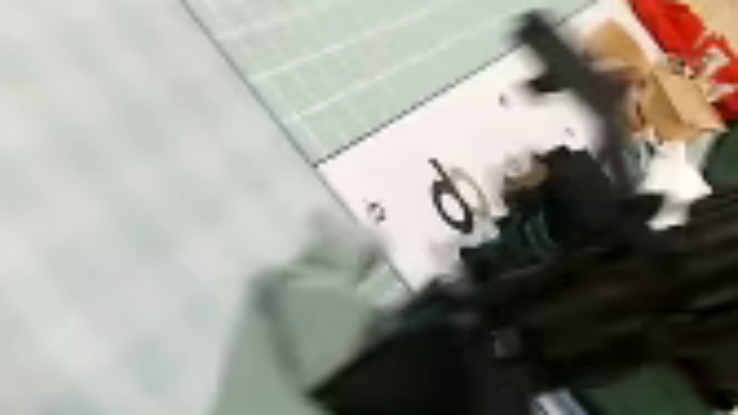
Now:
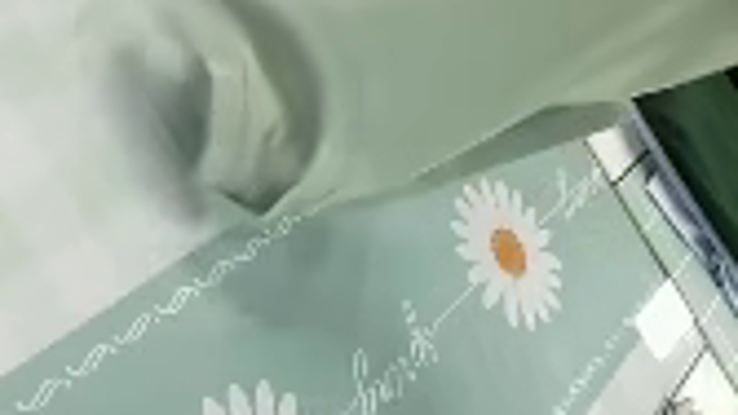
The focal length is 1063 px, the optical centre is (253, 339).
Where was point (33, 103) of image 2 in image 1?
out of view
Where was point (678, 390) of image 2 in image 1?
out of view
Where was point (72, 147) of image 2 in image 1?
out of view
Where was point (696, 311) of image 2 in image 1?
out of view
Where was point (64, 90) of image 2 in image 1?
out of view
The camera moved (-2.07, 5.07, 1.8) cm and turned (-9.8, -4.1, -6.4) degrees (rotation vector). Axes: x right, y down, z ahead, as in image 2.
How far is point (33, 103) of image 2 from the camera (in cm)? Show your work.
Same point in image 1: out of view, so can't triangulate
Depth ≈ 57.6 cm
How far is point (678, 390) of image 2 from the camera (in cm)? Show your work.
Same point in image 1: out of view, so can't triangulate
Depth ≈ 87.5 cm
